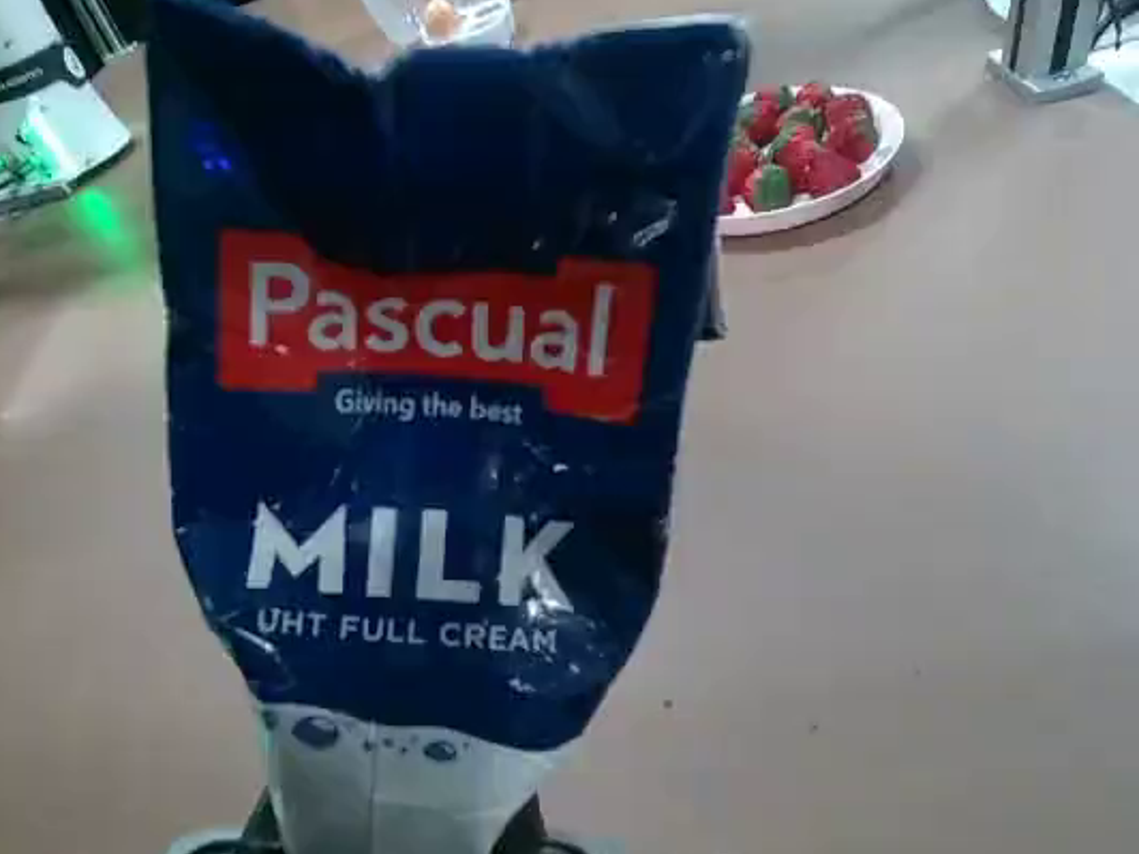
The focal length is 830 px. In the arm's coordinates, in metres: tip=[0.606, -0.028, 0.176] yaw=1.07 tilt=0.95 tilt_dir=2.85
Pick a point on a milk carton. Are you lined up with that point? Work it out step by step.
Milk carton: pixel (435, 431)
Where the gripper would land, going straight down: below the picture
Gap right in the picture ≈ 0.032 m
Gap up in the picture ≈ -0.007 m (measured parallel to the ground, though from here the point appears above the landing spot)
Picture right, in the arm's axes = (cos(yaw), sin(yaw)) = (cos(1.07), sin(1.07)) = (0.480, 0.877)
Picture up, in the arm's axes = (-sin(yaw), cos(yaw)) = (-0.877, 0.480)
Move = gap right × picture right + gap up × picture up = 0.032 × (0.480, 0.877) + (-0.007) × (-0.877, 0.480) = (0.021, 0.025) m
Target = tip + move = (0.606, -0.028) + (0.021, 0.025) = (0.627, -0.003) m
Length of the move = √(0.021² + 0.025²) = 0.033 m
Lined up (within 0.02 m)? 0.033 ≥ 0.02, so no
